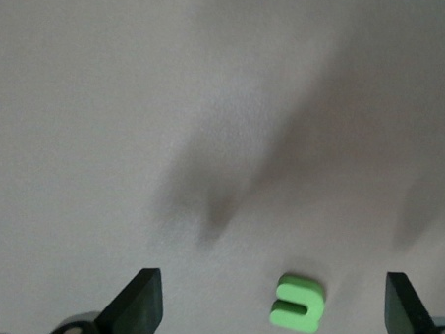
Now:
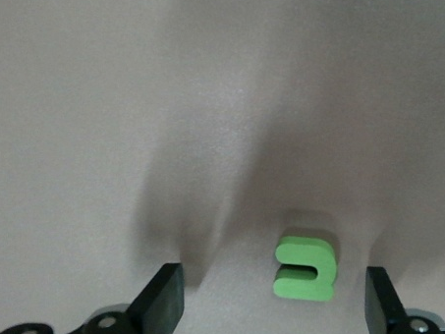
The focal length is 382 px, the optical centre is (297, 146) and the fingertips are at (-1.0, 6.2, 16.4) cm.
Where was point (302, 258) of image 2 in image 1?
[296, 297]
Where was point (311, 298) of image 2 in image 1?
[300, 329]
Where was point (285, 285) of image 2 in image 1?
[280, 315]
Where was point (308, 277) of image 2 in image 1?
[300, 313]
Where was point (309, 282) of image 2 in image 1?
[300, 316]
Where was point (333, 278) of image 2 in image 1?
[320, 316]
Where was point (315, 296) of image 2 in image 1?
[303, 328]
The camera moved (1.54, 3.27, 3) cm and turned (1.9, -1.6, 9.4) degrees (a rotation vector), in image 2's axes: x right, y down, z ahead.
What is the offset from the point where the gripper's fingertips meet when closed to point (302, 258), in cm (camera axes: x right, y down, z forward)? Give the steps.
Match in image 1: (296, 297)
Lens distortion: small
With the camera's turn undone = (296, 297) rotated by (-1.9, 1.6, -9.4) degrees = (333, 309)
Shift in y = 309 - 258 = 51 px
Pixels from centre = 309 - 146 = 163 px
Depth = (focal length * move down - pixels from centre * move ahead) / shift = (382 * 3.27 - 163 * 3) / 51 = (1249.14 - 489) / 51 = 760.14 / 51 = 14.9 cm
Right of the camera = (x - centre x) * depth / focal length = (302 - 297) * 14.9 / 382 = 0.2 cm
Down from the camera = (y - centre y) * depth / focal length = (258 - 146) * 14.9 / 382 = 4.4 cm
Offset = (right, down, depth) - fingertips = (0.2, 4.4, 14.9) - (-1.0, 6.2, 16.4) = (1.2, -1.8, -1.5) cm
Between the fingers? no
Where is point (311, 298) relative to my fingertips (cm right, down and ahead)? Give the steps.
Match in image 1: (300, 329)
Lens distortion: small
With the camera's turn undone = (300, 329) rotated by (-1.9, 1.6, -9.4) degrees = (342, 341)
Shift in y = 341 - 298 = 43 px
Pixels from centre = 341 - 146 = 195 px
Depth = (focal length * move down - pixels from centre * move ahead) / shift = (382 * 3.27 - 195 * 3) / 43 = (1249.14 - 585) / 43 = 664.14 / 43 = 15.4 cm
Right of the camera = (x - centre x) * depth / focal length = (311 - 297) * 15.4 / 382 = 0.6 cm
Down from the camera = (y - centre y) * depth / focal length = (298 - 146) * 15.4 / 382 = 6.1 cm
Offset = (right, down, depth) - fingertips = (0.6, 6.1, 15.4) - (-1.0, 6.2, 16.4) = (1.6, -0.1, -1.0) cm
Between the fingers? yes
